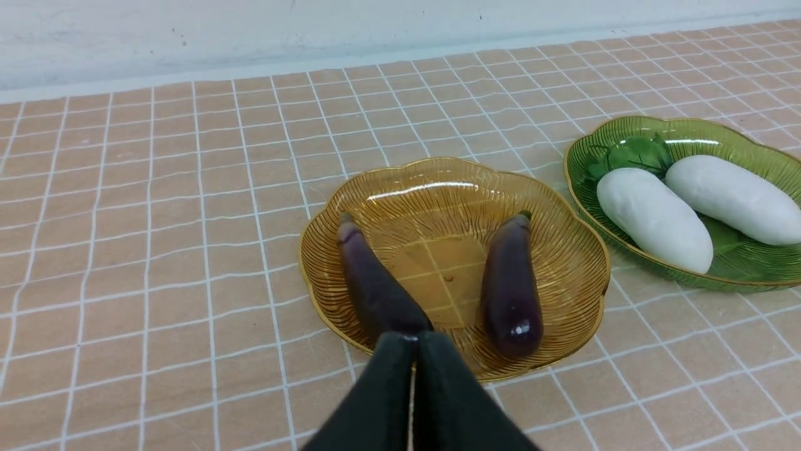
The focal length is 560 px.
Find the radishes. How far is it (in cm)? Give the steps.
Position in the image: (654, 219)
Opposite edges: (606, 175), (710, 267)
Apparent span = sqrt((710 - 606)**2 + (267 - 175)**2) = 139 px
Physical span ~ 12.5 cm
Depth = focal length * physical span / apparent span = 560 * 12.5 / 139 = 50.4 cm
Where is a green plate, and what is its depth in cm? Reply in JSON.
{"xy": [751, 143], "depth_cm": 59.1}
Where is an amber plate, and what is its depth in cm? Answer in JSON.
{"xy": [438, 182], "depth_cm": 52.4}
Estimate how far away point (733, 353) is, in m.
0.436
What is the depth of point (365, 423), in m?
0.081
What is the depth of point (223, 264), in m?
0.487
